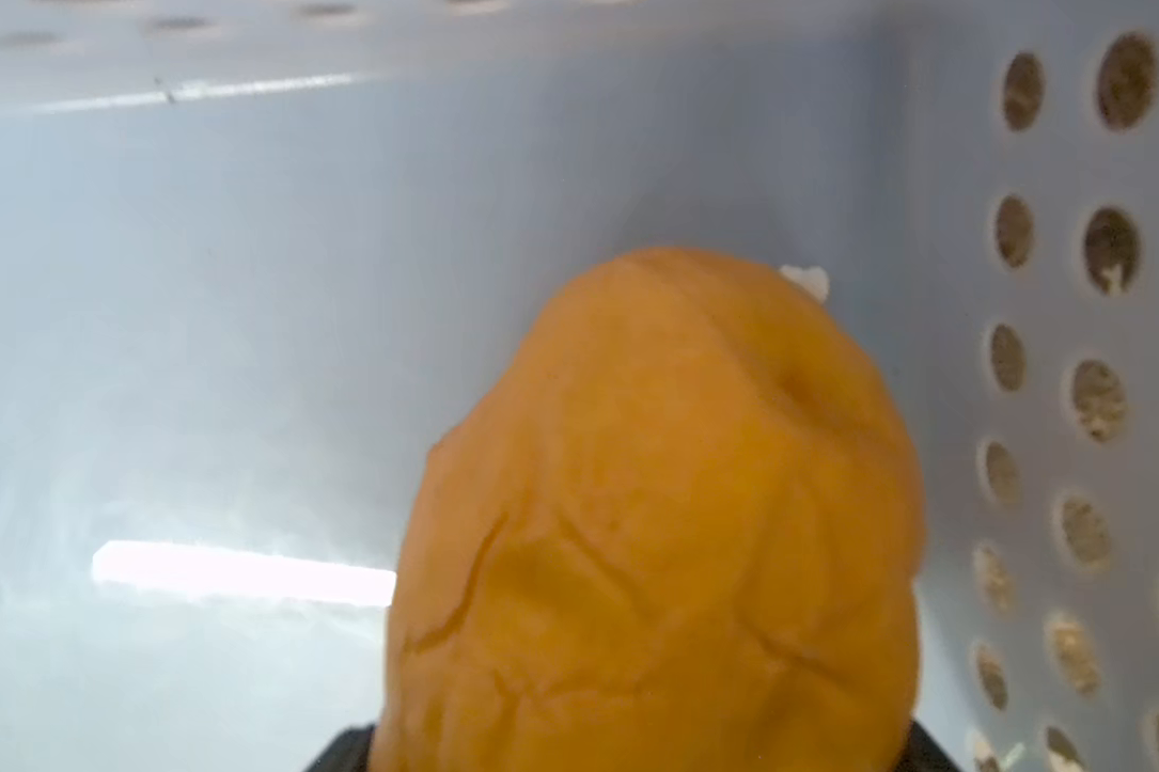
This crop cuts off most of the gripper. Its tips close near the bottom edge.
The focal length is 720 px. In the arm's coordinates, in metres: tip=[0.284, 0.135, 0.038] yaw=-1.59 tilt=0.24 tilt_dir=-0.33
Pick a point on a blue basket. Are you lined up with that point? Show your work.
Blue basket: at (48, 328)
Spot straight below the gripper: (621, 642)
Gap right in the picture: about -0.079 m
Gap up in the picture: about 0.050 m
Picture right, in the arm's axes = (cos(yaw), sin(yaw)) = (cos(-1.59), sin(-1.59)) = (-0.019, -1.000)
Picture up, in the arm's axes = (-sin(yaw), cos(yaw)) = (1.000, -0.019)
Move = gap right * picture right + gap up * picture up = -0.079 * (-0.019, -1.000) + 0.050 * (1.000, -0.019) = (0.052, 0.078) m
Target = tip + move = (0.284, 0.135) + (0.052, 0.078) = (0.336, 0.213) m
Length of the move = sqrt(0.052^2 + 0.078^2) = 0.094 m
Lined up (within 0.02 m)? 0.094 >= 0.02, so no
